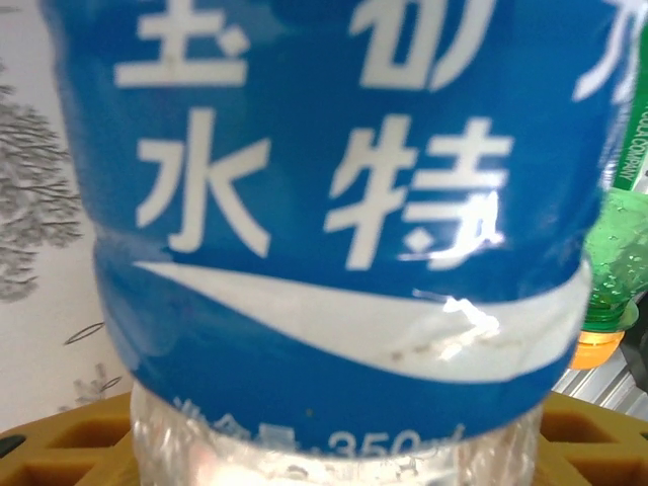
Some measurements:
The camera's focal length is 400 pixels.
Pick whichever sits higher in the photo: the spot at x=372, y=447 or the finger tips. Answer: the finger tips
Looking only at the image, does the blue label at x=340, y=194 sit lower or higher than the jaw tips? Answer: higher
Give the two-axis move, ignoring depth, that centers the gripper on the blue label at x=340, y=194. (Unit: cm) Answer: right: 0.1 cm / up: 5.7 cm
